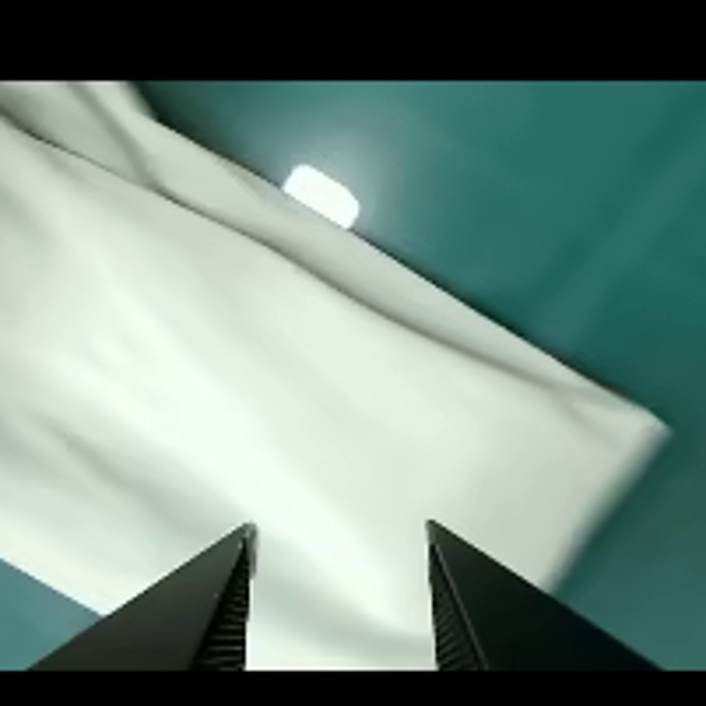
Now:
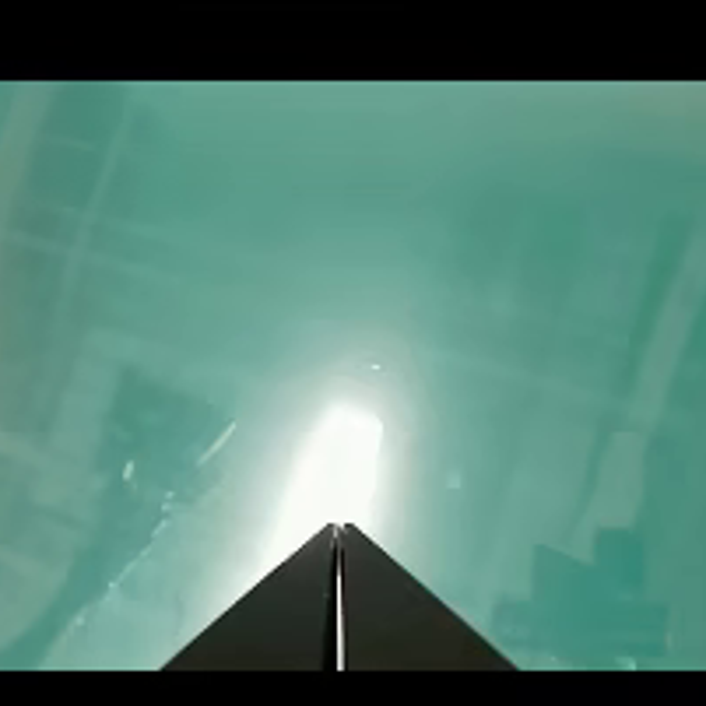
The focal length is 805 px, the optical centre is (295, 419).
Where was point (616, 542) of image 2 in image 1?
out of view
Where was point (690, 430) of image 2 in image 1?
out of view
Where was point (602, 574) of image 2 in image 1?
out of view
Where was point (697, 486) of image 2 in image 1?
out of view
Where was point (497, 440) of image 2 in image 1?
out of view
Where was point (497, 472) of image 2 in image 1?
out of view
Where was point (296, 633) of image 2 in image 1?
on the gripper
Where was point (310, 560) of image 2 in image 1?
on the gripper
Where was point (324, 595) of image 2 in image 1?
on the gripper
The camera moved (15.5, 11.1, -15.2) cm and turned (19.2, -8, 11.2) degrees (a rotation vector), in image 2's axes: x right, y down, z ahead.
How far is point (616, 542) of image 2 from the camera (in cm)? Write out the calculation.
Same point in image 1: out of view, so can't triangulate
Depth by eye ≈ 33.6 cm
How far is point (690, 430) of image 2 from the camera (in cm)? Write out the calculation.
Same point in image 1: out of view, so can't triangulate
Depth by eye ≈ 33.9 cm
